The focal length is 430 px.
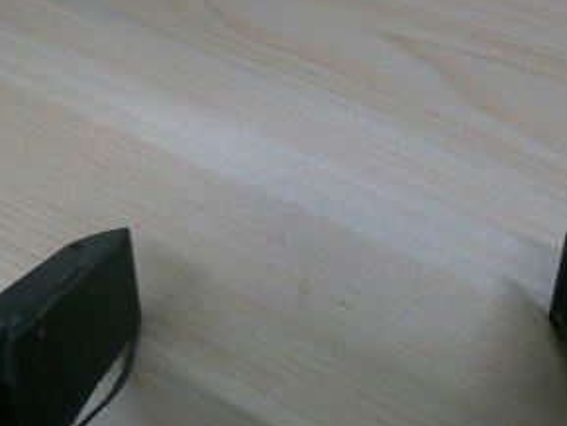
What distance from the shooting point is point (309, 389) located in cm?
9.0

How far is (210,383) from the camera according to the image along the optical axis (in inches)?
3.59

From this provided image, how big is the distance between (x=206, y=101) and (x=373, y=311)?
0.077 m

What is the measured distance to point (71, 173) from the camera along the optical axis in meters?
0.118

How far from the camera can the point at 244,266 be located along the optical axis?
0.338 ft

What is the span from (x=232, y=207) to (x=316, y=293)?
31 mm

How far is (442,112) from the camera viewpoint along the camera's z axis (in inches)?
4.78

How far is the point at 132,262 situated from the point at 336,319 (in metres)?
0.045

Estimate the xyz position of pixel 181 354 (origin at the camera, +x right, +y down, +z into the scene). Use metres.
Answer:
(-0.022, 0.031, 0.094)

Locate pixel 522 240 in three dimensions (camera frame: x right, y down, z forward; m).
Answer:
(0.059, 0.007, 0.102)

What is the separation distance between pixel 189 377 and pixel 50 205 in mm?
59

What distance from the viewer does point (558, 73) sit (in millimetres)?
126

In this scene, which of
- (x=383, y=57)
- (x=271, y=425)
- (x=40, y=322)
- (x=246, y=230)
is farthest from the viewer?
(x=383, y=57)

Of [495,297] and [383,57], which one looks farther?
[383,57]

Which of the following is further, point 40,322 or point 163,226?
point 163,226

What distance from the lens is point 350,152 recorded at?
117mm

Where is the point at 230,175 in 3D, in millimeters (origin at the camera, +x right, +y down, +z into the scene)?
(-14, -10, 115)

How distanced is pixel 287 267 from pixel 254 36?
3.18 inches

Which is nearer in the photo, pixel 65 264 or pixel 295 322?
pixel 65 264

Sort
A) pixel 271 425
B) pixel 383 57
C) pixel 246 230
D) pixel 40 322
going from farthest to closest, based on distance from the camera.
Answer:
pixel 383 57, pixel 246 230, pixel 271 425, pixel 40 322

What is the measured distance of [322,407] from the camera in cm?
8.8

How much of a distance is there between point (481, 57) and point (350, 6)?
0.047 metres

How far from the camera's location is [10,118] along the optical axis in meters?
0.128
